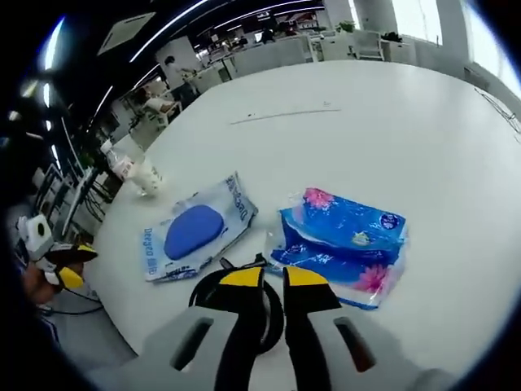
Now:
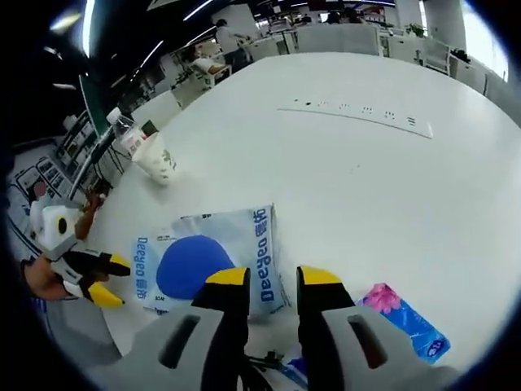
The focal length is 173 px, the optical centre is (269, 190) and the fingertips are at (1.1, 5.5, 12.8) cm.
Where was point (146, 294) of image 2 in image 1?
[156, 269]
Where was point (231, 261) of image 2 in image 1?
[220, 215]
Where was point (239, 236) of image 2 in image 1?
[221, 197]
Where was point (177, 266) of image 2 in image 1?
[180, 234]
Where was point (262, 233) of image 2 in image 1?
[233, 187]
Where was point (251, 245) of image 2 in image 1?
[230, 199]
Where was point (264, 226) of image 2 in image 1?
[233, 184]
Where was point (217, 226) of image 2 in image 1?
[204, 196]
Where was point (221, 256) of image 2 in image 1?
[212, 213]
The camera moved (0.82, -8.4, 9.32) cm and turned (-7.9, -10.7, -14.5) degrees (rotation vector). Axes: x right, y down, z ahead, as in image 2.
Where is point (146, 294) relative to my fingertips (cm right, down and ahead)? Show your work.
In image 1: (156, 269)
Lens distortion: too large to triangulate
Depth by eye: about 14.4 cm
Right of the camera: about -15.4 cm
Down from the camera: about 13.0 cm
From the fingertips = (right, down, depth) - fingertips = (-15.4, 13.0, 14.4) - (1.1, 5.5, 12.8) = (-16.5, 7.5, 1.6) cm
Between the fingers? no
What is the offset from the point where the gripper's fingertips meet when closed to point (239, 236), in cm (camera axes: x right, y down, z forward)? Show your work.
In image 1: (221, 197)
Lens distortion: small
With the camera's turn undone = (221, 197) rotated by (7.9, 10.7, 14.5) degrees = (257, 165)
Disparity in y = 165 - 236 = -71 px
Pixels from centre = 165 - 190 = -25 px
Depth = (focal length * move down - pixels from centre * move ahead) / disparity = (173 * (-8.4) - (-25) * 9.32) / (-71) = (-1453.2 - (-233)) / (-71) = -1220.2 / (-71) = 17.2 cm
Right of the camera = (x - centre x) * depth / focal length = (239 - 269) * 17.2 / 173 = -3.0 cm
Down from the camera = (y - centre y) * depth / focal length = (236 - 190) * 17.2 / 173 = 4.6 cm
From the fingertips = (right, down, depth) - fingertips = (-3.0, 4.6, 17.2) - (1.1, 5.5, 12.8) = (-4.1, -0.9, 4.4) cm
Between the fingers? no
